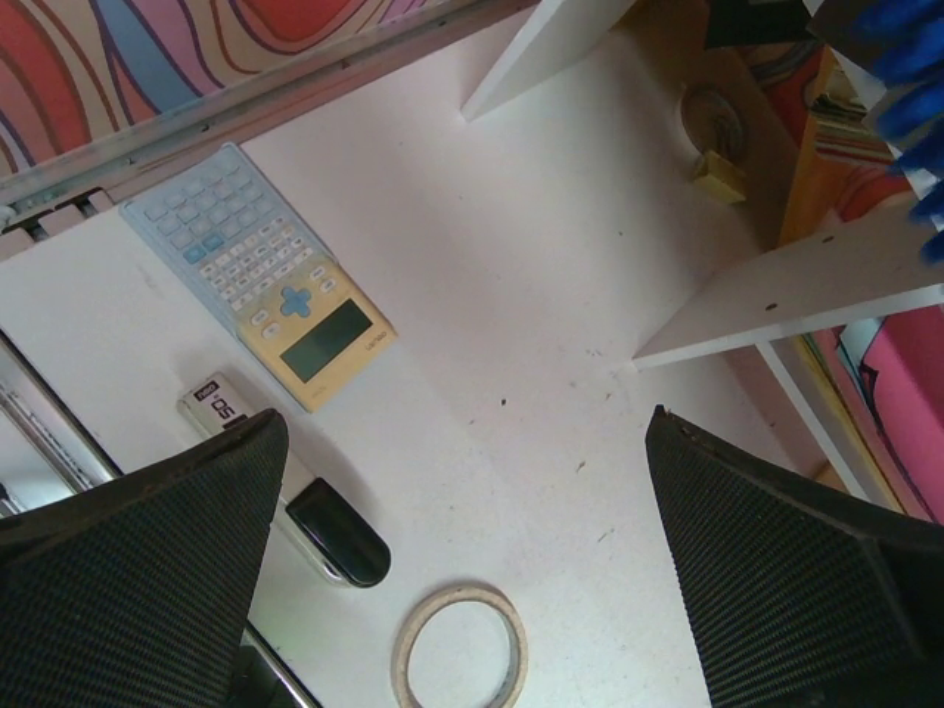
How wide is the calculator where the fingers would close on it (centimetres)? 8.0 centimetres
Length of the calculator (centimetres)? 15.9 centimetres
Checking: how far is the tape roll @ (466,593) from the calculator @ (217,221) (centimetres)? 28.4 centimetres
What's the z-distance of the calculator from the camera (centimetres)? 34.8 centimetres
